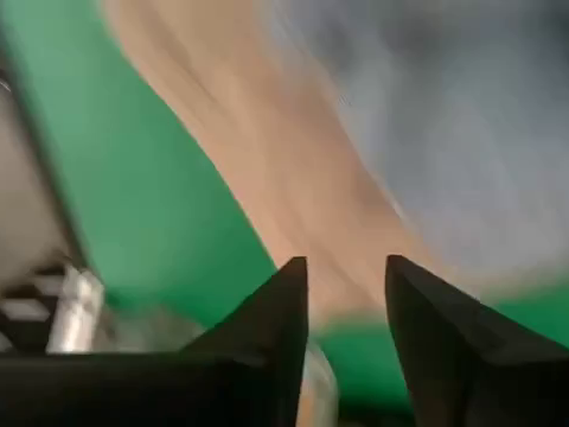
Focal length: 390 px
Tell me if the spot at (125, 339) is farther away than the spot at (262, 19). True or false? True
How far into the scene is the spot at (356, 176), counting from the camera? 21.4 cm
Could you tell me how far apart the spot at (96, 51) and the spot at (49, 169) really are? 9.0 cm
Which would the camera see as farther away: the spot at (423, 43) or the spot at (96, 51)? The spot at (96, 51)
